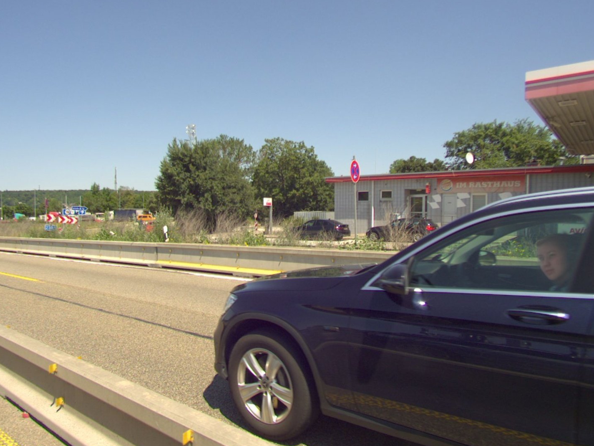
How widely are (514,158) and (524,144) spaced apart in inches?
70.0

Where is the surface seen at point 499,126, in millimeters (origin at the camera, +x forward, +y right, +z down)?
(51878, 23669, -11063)

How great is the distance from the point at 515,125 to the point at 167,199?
43.4 meters

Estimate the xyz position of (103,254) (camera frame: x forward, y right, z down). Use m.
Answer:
(15.53, -7.58, 1.18)

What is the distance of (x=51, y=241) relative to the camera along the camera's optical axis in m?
18.2

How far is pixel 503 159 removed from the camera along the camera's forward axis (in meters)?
49.1

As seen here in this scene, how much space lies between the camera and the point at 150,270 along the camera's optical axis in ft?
43.1

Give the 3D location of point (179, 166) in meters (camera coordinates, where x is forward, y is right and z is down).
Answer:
(39.61, -11.46, -5.37)

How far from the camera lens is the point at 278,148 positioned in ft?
234

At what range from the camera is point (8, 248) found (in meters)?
21.5

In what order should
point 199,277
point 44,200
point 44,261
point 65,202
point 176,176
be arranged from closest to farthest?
point 199,277
point 44,261
point 44,200
point 176,176
point 65,202

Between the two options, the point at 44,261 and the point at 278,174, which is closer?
the point at 44,261

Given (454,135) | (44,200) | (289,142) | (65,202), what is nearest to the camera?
(44,200)

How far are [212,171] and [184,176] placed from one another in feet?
9.43

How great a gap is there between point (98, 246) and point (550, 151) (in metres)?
46.1

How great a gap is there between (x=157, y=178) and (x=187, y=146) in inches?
174

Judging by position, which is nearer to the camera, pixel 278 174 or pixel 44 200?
pixel 44 200

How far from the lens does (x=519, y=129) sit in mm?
54208

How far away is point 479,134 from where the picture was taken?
51982 millimetres

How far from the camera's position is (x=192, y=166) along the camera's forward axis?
39060 mm

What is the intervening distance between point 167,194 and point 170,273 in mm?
26769

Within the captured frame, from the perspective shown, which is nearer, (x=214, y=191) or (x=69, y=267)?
(x=69, y=267)

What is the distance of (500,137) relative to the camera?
52.1 metres
